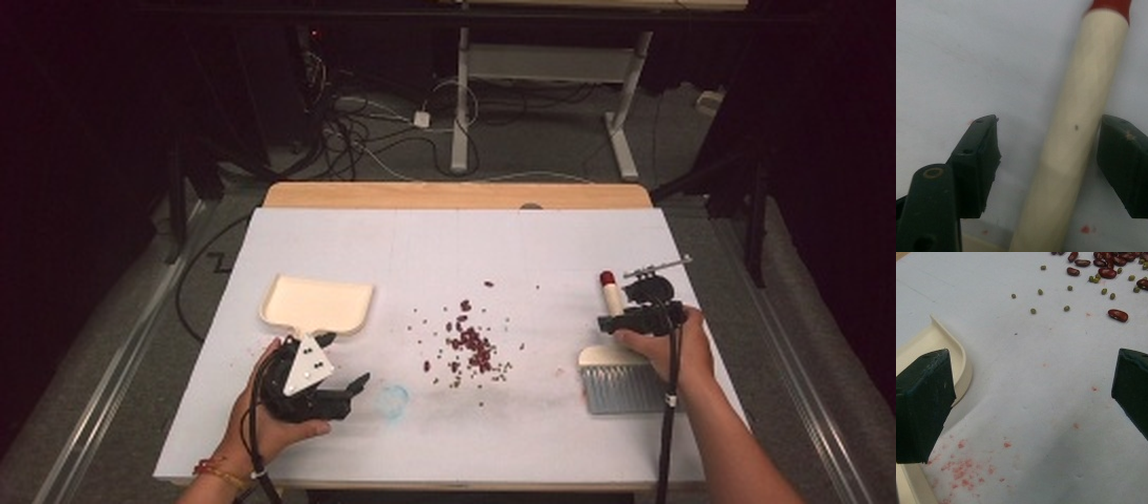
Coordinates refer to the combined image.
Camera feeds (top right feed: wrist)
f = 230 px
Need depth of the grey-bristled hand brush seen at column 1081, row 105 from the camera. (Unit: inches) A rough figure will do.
3 inches
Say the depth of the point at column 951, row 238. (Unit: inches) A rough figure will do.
2 inches
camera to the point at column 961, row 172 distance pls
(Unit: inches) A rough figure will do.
3 inches
